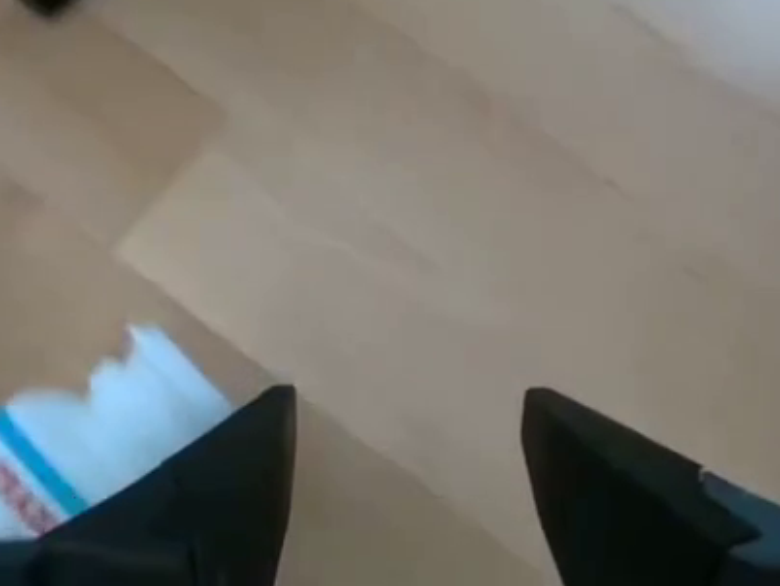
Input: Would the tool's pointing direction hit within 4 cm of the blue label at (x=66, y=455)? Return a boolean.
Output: False
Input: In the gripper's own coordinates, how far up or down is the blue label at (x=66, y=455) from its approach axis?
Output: 20 mm down.
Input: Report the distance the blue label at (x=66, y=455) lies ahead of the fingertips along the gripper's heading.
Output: 23 mm.
